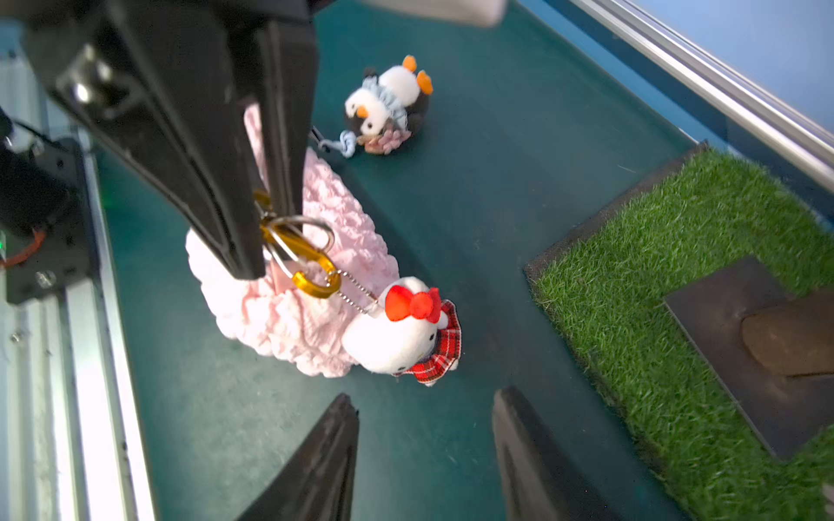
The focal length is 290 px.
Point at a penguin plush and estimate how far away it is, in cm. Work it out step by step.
Location: (386, 107)
Edge pixels: (364, 146), (415, 61)
Size in the image = sqrt((415 - 364)**2 + (146 - 61)**2) = 99 px
True size ~ 12.1 cm
Depth = focal length * true size / size in the image = 290 * 12.1 / 99 = 35.4 cm
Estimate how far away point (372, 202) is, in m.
0.354
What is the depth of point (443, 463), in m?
0.249
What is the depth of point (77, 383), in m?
0.259
